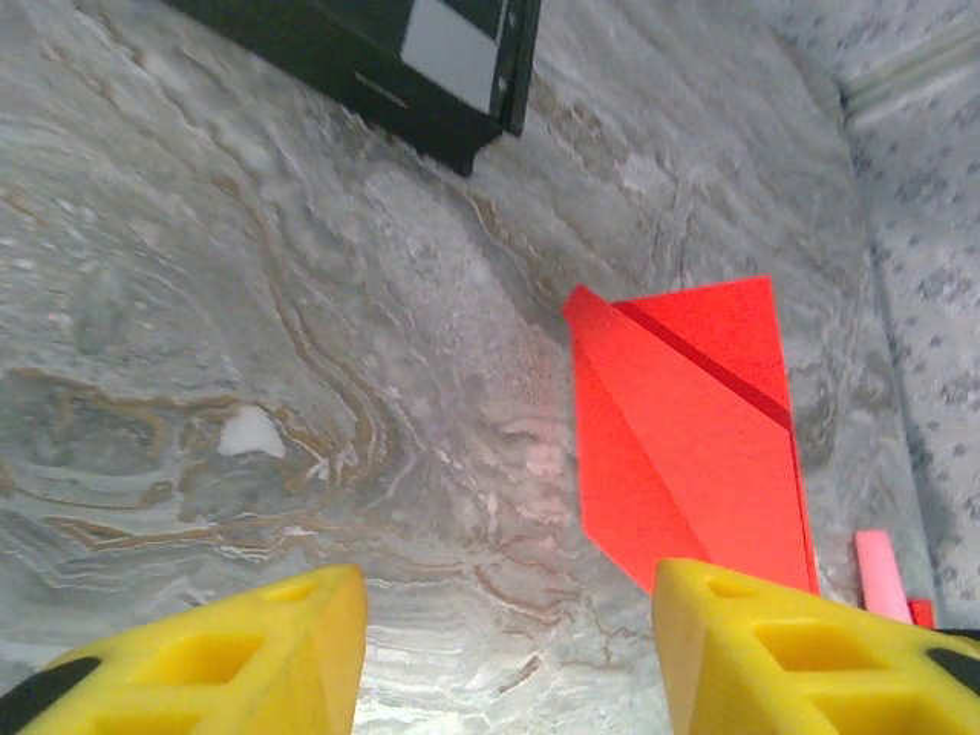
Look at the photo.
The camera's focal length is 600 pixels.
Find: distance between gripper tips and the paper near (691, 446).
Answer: 164 millimeters
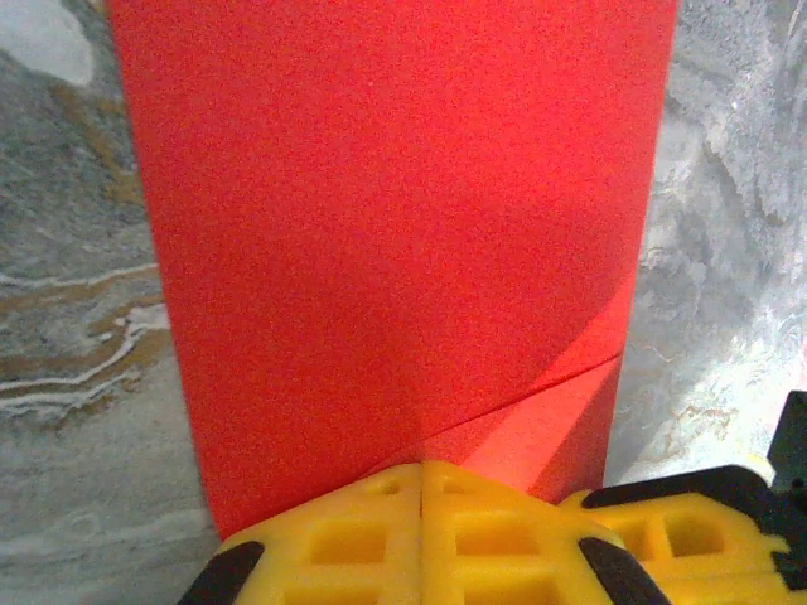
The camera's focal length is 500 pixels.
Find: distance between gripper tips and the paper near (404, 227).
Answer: 50 millimeters
